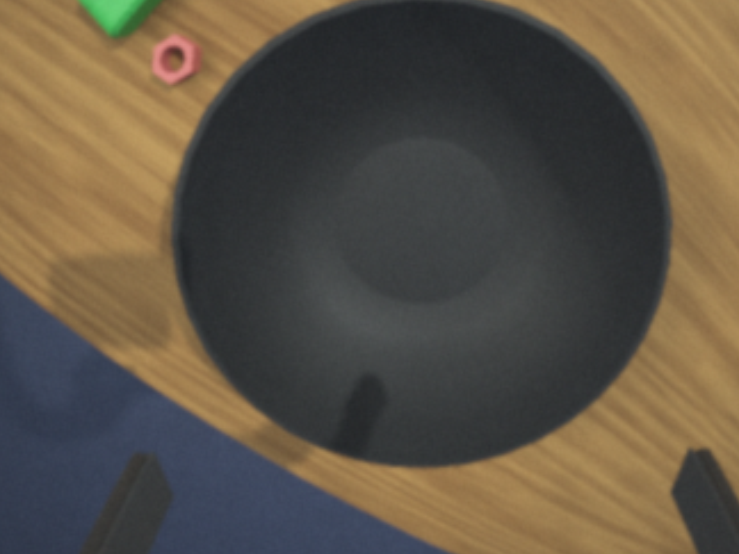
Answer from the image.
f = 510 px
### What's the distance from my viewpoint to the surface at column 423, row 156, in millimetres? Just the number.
215

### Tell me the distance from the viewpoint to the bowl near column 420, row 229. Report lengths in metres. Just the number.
0.227

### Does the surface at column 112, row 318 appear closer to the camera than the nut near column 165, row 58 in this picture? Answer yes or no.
no

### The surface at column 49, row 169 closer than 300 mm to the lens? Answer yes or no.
yes

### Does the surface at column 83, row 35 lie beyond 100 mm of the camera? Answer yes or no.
yes

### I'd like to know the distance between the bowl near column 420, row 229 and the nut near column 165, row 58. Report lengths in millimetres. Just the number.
141

